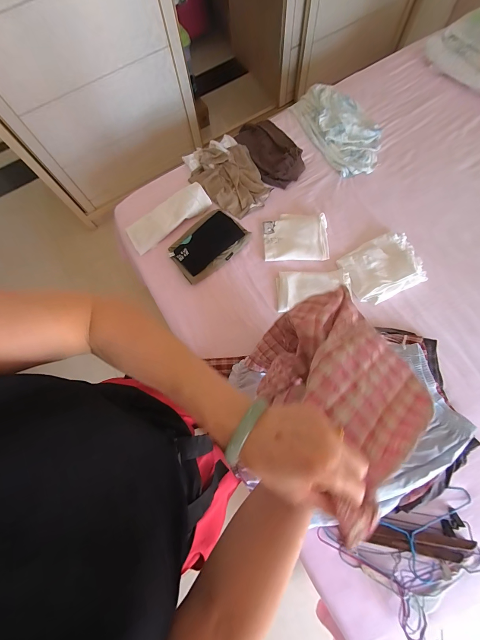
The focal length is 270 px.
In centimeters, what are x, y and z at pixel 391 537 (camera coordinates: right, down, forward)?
(39.7, 56.9, 69.9)

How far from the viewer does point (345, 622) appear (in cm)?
69.8

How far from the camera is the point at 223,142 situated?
1.181 metres

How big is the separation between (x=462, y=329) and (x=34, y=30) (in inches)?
68.79

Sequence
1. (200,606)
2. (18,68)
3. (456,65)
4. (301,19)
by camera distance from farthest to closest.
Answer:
(301,19) > (456,65) > (18,68) > (200,606)

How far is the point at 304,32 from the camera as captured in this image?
4.680 feet

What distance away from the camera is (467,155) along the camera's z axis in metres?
1.082

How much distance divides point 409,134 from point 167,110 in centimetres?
112.4

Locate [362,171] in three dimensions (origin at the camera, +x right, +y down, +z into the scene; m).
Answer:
(0.495, -0.601, 1.080)

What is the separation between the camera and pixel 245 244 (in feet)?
3.324

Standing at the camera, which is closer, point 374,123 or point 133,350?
point 133,350

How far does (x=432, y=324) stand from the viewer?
883mm

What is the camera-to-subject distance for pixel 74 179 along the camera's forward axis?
52.50 inches

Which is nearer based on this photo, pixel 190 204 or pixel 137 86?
pixel 190 204

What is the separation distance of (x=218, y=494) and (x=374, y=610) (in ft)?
1.889

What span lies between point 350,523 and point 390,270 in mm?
890

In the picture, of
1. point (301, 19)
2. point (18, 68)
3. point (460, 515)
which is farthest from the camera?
point (301, 19)

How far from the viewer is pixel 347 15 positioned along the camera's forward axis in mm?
1441

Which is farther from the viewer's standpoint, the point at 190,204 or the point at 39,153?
the point at 39,153

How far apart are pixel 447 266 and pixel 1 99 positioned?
1.738m

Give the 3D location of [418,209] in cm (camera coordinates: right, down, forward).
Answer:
(69.3, -42.7, 103.5)

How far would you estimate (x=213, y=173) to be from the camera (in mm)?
1126

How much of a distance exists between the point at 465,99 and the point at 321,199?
0.793 metres
